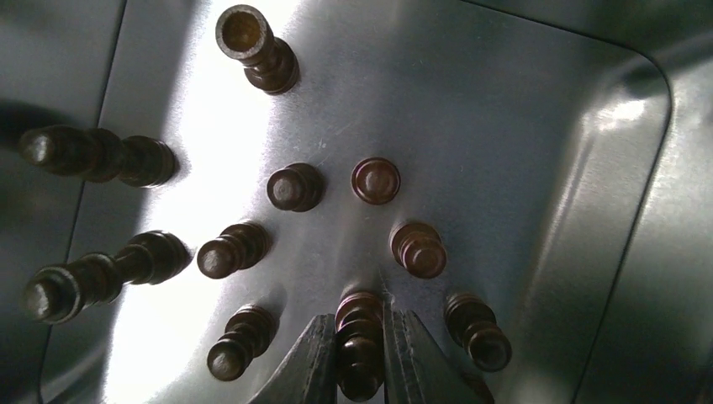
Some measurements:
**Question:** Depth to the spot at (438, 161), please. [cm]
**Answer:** around 11.8 cm

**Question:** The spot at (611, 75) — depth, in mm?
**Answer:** around 114 mm

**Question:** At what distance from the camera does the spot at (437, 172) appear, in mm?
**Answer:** around 119 mm

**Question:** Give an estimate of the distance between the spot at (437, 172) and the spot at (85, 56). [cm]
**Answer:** around 12.3 cm

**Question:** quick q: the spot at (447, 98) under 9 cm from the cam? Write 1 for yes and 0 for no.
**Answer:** 0

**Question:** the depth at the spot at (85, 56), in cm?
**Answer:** around 11.8 cm

